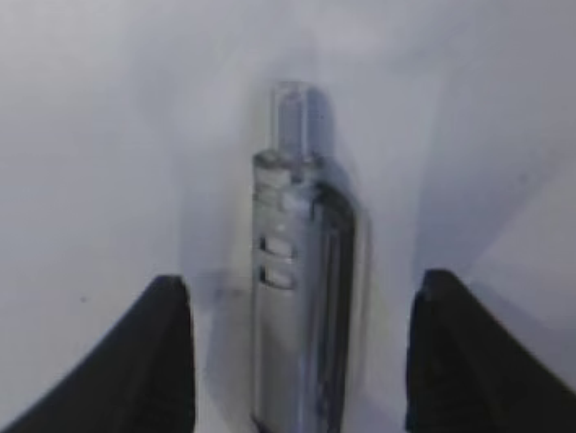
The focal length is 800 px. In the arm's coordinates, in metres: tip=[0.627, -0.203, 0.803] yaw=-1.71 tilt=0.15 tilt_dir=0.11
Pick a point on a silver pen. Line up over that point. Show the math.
Silver pen: pixel (303, 215)
Spot straight below the gripper: (297, 295)
Error right in the image ≈ 0.001 m
Error up in the image ≈ 0.012 m
Image right, in the arm's axes = (cos(yaw), sin(yaw)) = (cos(-1.71), sin(-1.71)) = (-0.139, -0.990)
Image up, in the arm's axes = (-sin(yaw), cos(yaw)) = (0.990, -0.139)
Move = error right × image right + error up × image up = 0.001 × (-0.139, -0.990) + 0.012 × (0.990, -0.139) = (0.012, -0.003) m
Goal = tip + move = (0.627, -0.203) + (0.012, -0.003) = (0.639, -0.206) m
Distance to move = √(0.012² + (-0.003)²) = 0.012 m
Lined up before the move (within 0.02 m)? 0.012 < 0.02, so yes
